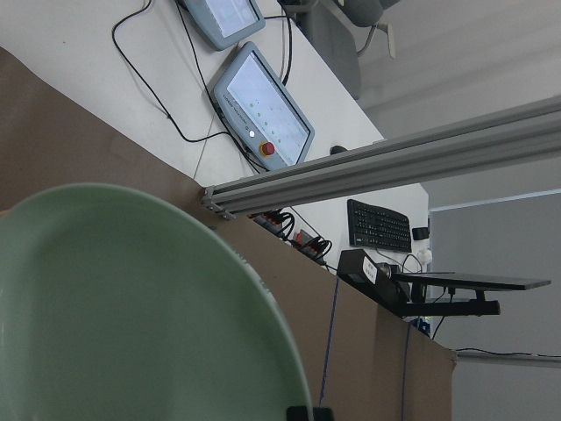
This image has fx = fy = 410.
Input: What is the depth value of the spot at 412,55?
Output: It's roughly 253.3 cm from the lens.
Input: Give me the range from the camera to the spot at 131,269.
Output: Maybe 22.3 cm.
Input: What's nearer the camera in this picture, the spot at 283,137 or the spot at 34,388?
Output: That would be the spot at 34,388.
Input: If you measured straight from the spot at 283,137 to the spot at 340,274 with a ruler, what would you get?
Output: It's about 41.9 cm.
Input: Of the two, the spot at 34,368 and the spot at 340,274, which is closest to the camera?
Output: The spot at 34,368 sits closer.
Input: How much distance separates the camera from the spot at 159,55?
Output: About 78.7 cm from the camera.
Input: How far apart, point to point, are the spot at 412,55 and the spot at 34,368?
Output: The distance is about 272.1 cm.
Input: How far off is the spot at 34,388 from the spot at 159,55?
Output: I'd say 70.4 cm.
